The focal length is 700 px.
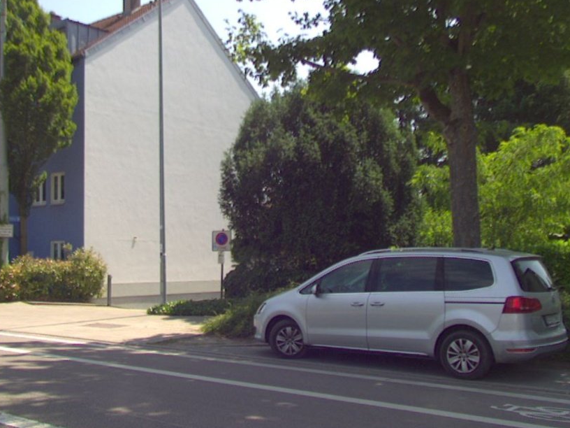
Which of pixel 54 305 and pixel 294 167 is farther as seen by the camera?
pixel 54 305

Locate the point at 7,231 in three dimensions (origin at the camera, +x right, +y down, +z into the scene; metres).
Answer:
(-9.72, 0.59, 23.49)

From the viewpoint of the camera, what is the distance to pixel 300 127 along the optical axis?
2138 cm

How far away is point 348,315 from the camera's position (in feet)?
34.1

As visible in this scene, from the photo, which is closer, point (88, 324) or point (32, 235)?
point (88, 324)

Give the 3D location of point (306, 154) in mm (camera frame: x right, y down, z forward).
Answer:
(506, -1453, 17878)

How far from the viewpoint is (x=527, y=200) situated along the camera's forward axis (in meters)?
15.6

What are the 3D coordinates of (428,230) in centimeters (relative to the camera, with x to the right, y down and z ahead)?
(397, 47, 2017)

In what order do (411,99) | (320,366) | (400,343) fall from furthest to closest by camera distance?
(411,99)
(320,366)
(400,343)

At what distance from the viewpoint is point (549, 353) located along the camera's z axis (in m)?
9.10

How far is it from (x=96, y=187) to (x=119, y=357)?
1708 cm

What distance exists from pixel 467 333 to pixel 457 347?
8.7 inches

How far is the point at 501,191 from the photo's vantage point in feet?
51.9

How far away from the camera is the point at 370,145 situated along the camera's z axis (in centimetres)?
1879

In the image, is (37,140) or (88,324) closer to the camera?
(88,324)

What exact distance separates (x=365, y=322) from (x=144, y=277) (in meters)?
19.9

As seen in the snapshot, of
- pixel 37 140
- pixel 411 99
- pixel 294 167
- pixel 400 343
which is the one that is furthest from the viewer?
pixel 37 140

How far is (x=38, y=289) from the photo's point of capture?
78.8 feet

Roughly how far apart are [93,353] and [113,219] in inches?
655

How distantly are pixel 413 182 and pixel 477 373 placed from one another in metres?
10.8

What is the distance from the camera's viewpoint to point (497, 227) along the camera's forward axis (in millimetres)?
16123

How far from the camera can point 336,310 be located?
10541 millimetres

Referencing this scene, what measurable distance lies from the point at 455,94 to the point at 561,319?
4888 mm
